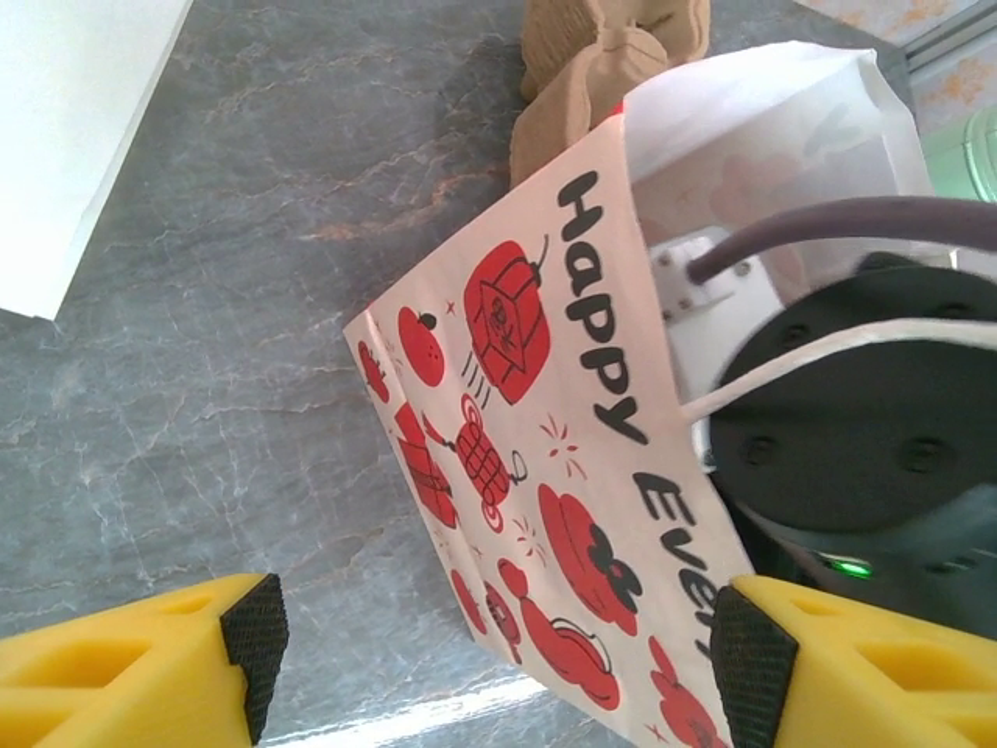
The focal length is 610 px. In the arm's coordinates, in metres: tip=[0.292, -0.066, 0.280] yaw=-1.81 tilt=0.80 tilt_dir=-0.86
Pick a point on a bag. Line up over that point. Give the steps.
Bag: at (514, 362)
Spot straight below the gripper: (241, 519)
Offset right in the picture ≈ 0.056 m
Offset up in the picture ≈ 0.058 m
Picture right, in the arm's axes = (cos(yaw), sin(yaw)) = (cos(-1.81), sin(-1.81)) = (-0.237, -0.972)
Picture up, in the arm's axes = (-sin(yaw), cos(yaw)) = (0.972, -0.237)
Move = offset right × picture right + offset up × picture up = 0.056 × (-0.237, -0.972) + 0.058 × (0.972, -0.237) = (0.043, -0.068) m
New position = tip + move = (0.292, -0.066) + (0.043, -0.068) = (0.335, -0.134) m
Distance to move = √(0.043² + (-0.068)²) = 0.080 m
Lined up already (within 0.02 m)? 0.080 ≥ 0.02, so no
